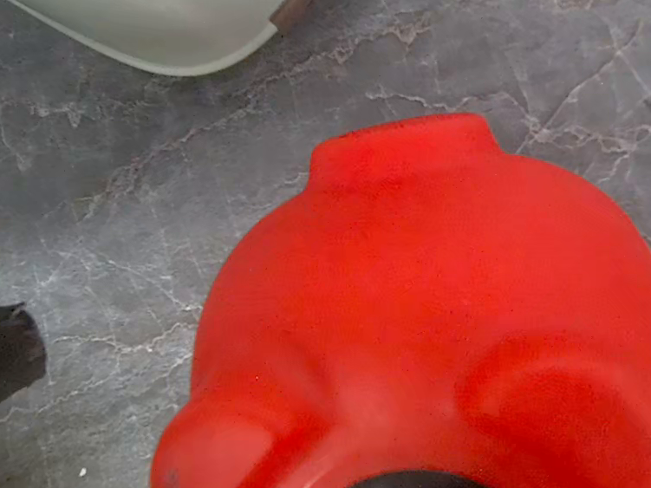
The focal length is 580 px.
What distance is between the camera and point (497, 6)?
18.3 cm

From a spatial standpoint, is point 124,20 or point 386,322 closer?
point 386,322

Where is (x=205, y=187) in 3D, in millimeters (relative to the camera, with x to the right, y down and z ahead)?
(-40, -19, 213)

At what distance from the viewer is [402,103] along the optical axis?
19.2 cm

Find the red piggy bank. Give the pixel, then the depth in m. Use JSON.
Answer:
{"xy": [439, 317], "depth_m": 0.086}

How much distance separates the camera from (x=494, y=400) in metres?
0.079

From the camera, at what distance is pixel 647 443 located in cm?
7.5

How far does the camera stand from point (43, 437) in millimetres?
229

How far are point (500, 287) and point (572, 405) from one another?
0.062ft

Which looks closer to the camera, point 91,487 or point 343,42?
point 343,42

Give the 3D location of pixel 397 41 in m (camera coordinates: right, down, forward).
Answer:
(0.025, -0.064, 0.193)

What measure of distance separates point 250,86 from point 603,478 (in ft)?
0.552

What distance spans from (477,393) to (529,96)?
0.412ft

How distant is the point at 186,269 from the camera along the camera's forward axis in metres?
0.214

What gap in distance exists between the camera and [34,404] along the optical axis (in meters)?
0.231

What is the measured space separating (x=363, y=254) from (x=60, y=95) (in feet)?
0.585

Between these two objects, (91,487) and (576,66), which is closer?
(576,66)

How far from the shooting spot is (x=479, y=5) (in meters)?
0.185
